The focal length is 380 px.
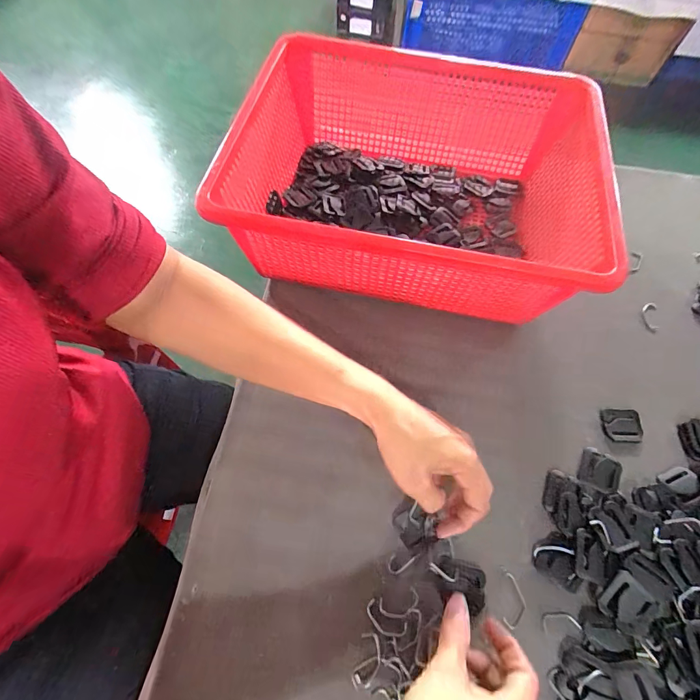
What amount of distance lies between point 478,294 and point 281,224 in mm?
203

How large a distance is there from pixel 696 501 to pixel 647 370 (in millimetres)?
137

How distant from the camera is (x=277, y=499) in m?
0.344

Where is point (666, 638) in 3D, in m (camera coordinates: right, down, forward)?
(0.249, 0.227, 0.297)

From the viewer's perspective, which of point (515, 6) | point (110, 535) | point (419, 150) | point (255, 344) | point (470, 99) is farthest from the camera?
point (515, 6)

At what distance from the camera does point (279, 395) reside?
369 millimetres

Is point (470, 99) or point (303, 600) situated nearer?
point (303, 600)

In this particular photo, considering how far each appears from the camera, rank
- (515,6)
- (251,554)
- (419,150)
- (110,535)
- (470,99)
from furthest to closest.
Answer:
(515,6) → (419,150) → (470,99) → (110,535) → (251,554)

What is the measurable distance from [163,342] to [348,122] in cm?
40.6

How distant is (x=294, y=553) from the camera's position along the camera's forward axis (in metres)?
0.328

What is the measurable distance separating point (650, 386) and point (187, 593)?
1.624 ft

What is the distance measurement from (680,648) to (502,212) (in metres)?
0.469

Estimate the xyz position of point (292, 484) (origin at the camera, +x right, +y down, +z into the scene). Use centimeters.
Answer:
(-5.4, 12.5, 34.9)

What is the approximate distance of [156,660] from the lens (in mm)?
290

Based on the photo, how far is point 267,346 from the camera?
286 millimetres

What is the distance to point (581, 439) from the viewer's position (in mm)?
379

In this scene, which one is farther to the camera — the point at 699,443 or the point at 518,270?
the point at 699,443

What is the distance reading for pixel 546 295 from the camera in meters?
0.358

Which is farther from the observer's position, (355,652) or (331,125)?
(331,125)

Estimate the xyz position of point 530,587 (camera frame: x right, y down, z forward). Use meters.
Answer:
(0.152, 0.201, 0.319)

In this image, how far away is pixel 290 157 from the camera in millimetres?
584

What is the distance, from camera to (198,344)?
11.74 inches

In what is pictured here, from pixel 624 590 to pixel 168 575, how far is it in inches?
18.08
